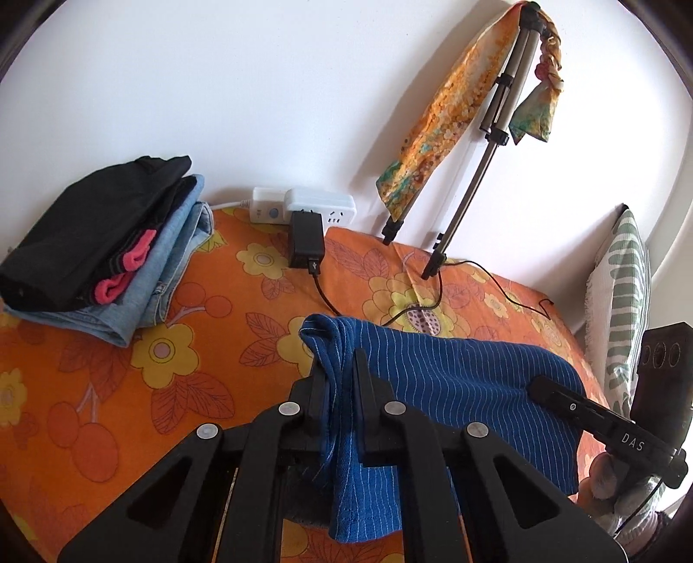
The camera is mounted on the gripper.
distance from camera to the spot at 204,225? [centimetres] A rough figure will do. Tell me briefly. About 31 centimeters.
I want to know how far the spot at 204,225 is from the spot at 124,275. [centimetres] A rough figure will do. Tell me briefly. About 15 centimeters, straight-line.
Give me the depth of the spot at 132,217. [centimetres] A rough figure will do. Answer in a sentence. I'd say 19 centimeters.
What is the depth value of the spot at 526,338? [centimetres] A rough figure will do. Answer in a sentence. The camera is 41 centimeters from the spot at 526,338.
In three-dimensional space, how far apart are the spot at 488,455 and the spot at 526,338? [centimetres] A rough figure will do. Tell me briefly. Roughly 48 centimeters.
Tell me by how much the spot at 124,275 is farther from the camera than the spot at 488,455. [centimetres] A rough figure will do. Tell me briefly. Just about 13 centimeters.
